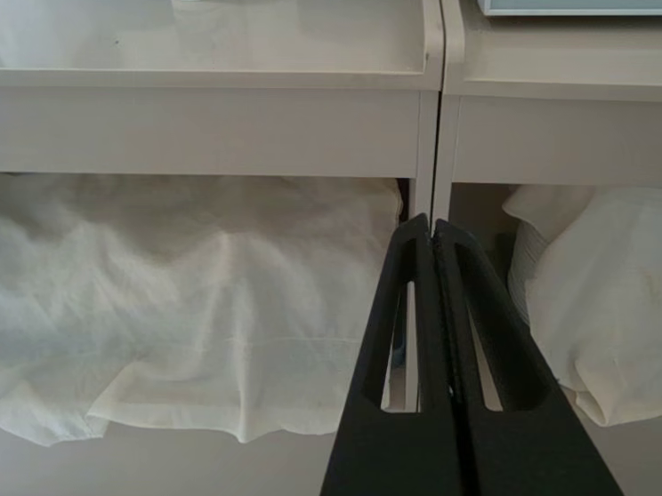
Does pixel column 63, row 418 appear closer to the camera than pixel column 82, row 169 in this picture? Yes or no?
Answer: No.
How far into the scene is pixel column 645, row 291, counting from the camera?
Answer: Approximately 0.697 metres.
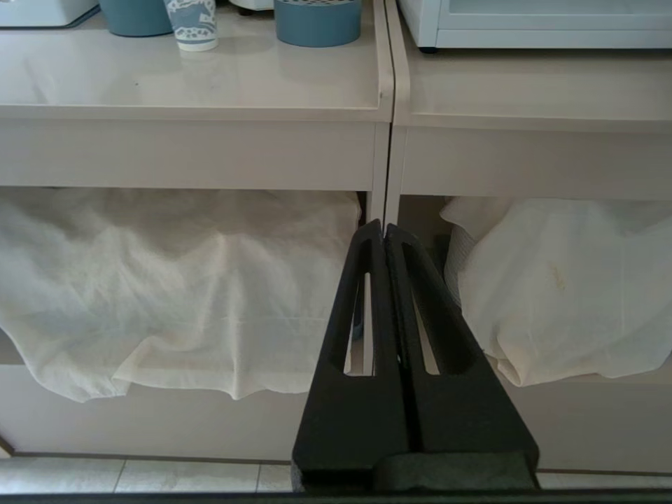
Does pixel column 5, row 114 appear closer to the camera than pixel column 148, row 55 in this picture? Yes or no?
Answer: Yes.
How far into the scene is the cup at column 192, row 25, counting from the camera?
Answer: Approximately 0.566 metres.
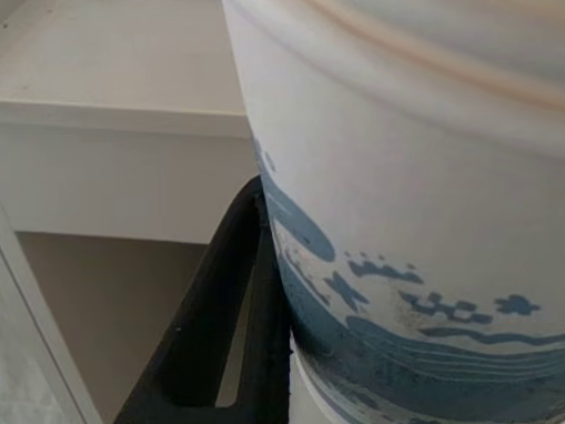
Does pixel column 48, row 240 appear closer to the camera than pixel column 24, row 110 in this picture? Yes or no?
Answer: No.
How far into the scene is pixel column 163, row 61, counting from the camera?
Answer: Approximately 0.414 metres.
